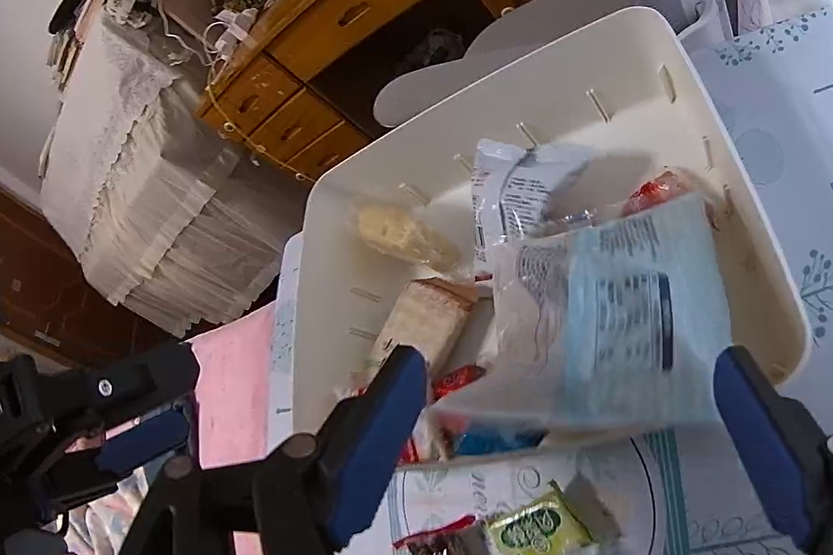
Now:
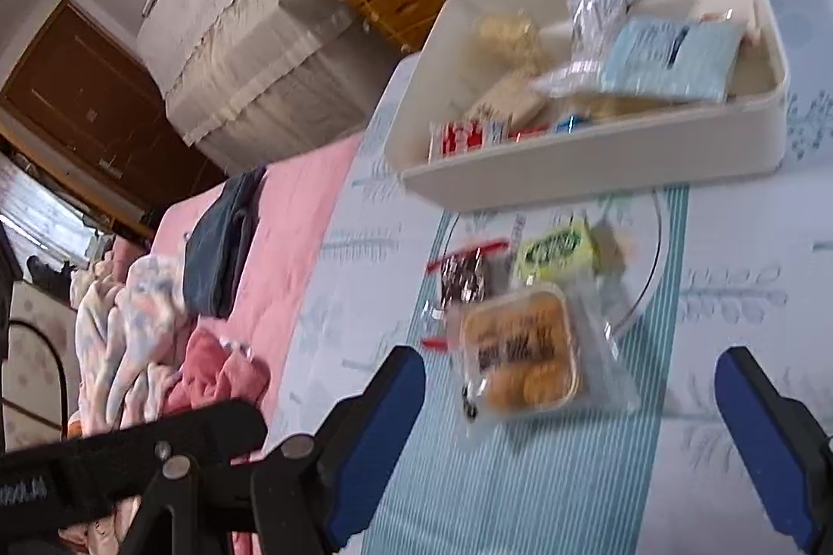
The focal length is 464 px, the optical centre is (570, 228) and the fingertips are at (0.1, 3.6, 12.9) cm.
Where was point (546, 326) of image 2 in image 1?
out of view
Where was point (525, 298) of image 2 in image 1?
out of view
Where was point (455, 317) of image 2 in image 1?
out of view
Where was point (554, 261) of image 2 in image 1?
[537, 543]
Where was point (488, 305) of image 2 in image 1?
out of view
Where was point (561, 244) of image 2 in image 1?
[538, 524]
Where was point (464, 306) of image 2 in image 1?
out of view
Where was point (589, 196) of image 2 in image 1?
[554, 451]
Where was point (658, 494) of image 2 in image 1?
out of view
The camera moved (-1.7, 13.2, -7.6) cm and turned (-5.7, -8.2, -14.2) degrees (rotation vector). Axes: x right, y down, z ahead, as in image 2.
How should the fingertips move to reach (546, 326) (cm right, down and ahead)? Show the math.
Same point in image 1: out of view, so can't triangulate
Depth ≈ 27.3 cm
Right of the camera = (x − centre x) × depth ÷ focal length = (546 − 570) × 27.3 ÷ 464 = -1.4 cm
Down from the camera = (y − centre y) × depth ÷ focal length = (326 − 228) × 27.3 ÷ 464 = 5.8 cm
From the fingertips = (right, down, depth) − fingertips = (-1.4, 5.8, 27.3) − (0.1, 3.6, 12.9) = (-1.5, 2.2, 14.4) cm
Would closing now pinch that exact spot? no
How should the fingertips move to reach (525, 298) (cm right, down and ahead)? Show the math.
Same point in image 1: out of view, so can't triangulate
Depth ≈ 28.8 cm
Right of the camera = (x − centre x) × depth ÷ focal length = (525 − 570) × 28.8 ÷ 464 = -2.8 cm
Down from the camera = (y − centre y) × depth ÷ focal length = (298 − 228) × 28.8 ÷ 464 = 4.3 cm
From the fingertips = (right, down, depth) − fingertips = (-2.8, 4.3, 28.8) − (0.1, 3.6, 12.9) = (-2.9, 0.7, 15.9) cm
Would closing now pinch that exact spot? no
